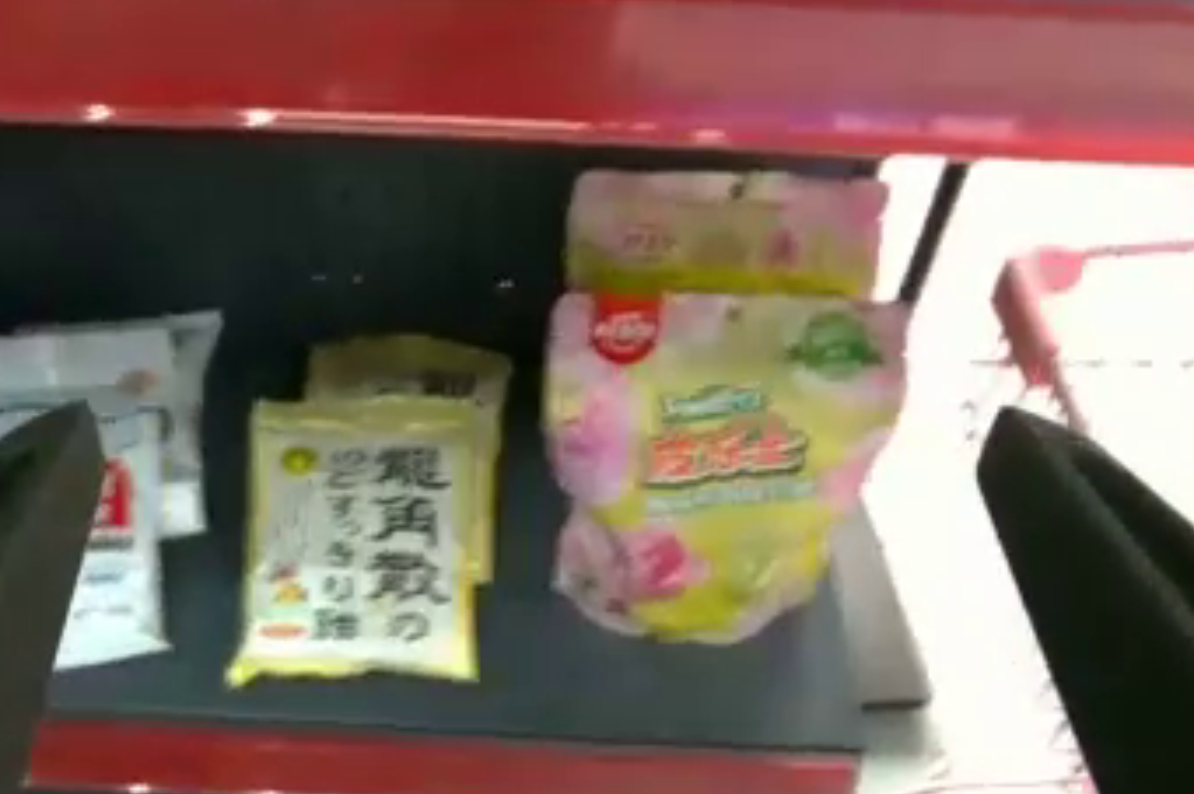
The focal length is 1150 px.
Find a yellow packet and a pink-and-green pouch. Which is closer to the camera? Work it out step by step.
Yellow packet: pixel (362, 536), depth ≈ 64.9 cm
Pink-and-green pouch: pixel (716, 428), depth ≈ 55.2 cm
Compare the depths: 55.2 < 64.9
Closer: pink-and-green pouch
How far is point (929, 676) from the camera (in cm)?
117.8
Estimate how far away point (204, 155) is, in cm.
69.0
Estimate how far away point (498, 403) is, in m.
0.723
